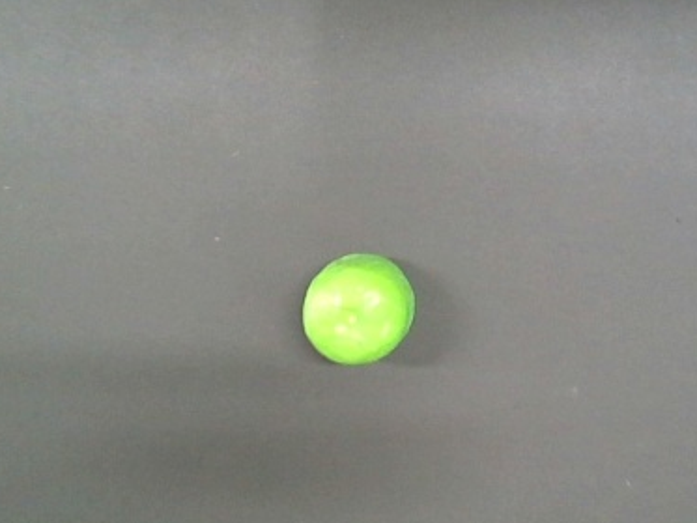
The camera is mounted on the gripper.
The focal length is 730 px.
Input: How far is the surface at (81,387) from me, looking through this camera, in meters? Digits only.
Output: 0.585
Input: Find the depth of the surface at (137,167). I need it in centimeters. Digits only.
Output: 55.7
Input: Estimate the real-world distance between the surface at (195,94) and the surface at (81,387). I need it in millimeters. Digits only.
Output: 246
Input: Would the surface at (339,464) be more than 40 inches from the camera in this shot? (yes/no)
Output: No.
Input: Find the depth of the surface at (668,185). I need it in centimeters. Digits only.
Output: 50.4
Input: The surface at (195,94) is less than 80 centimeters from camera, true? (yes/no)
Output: Yes.
